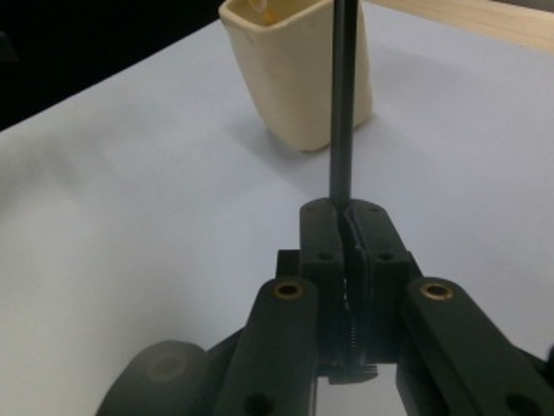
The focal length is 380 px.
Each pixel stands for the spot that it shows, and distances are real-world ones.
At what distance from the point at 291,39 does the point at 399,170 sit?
11.8cm

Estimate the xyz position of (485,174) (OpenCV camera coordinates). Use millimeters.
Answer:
(142, -23, 244)

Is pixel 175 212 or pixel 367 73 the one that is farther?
pixel 175 212

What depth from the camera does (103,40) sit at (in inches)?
32.71

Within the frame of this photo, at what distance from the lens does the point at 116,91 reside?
0.49 m

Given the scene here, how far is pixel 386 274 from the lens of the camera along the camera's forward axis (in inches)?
2.98

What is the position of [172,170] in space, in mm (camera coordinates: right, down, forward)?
(-94, -34, 350)

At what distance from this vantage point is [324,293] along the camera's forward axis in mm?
78

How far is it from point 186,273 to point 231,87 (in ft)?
0.76

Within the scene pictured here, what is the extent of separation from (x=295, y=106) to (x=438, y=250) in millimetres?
138

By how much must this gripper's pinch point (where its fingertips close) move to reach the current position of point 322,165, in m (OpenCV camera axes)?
(0.019, -0.040, 0.185)

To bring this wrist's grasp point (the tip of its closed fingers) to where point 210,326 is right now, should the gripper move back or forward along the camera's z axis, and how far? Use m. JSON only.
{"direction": "forward", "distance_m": 0.124}

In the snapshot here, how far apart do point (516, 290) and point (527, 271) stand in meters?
0.01

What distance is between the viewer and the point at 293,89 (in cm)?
25.8

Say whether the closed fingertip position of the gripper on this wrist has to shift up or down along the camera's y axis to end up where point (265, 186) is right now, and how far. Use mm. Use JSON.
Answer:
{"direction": "up", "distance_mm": 23}

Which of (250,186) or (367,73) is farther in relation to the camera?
(250,186)

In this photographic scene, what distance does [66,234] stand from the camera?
33.4 centimetres

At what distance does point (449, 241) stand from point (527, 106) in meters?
0.14

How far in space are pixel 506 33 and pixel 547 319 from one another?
31.4 centimetres

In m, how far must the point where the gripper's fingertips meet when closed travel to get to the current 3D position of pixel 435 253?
0.14

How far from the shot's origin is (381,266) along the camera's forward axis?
0.08 meters

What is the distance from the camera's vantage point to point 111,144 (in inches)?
16.14

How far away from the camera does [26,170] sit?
0.42m

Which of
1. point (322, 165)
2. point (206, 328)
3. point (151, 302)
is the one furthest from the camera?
point (322, 165)

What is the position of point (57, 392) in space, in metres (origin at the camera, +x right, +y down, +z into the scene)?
(-0.132, 0.112, 0.238)

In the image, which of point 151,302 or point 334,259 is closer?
point 334,259

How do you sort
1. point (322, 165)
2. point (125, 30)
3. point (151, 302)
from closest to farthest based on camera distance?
point (151, 302) < point (322, 165) < point (125, 30)
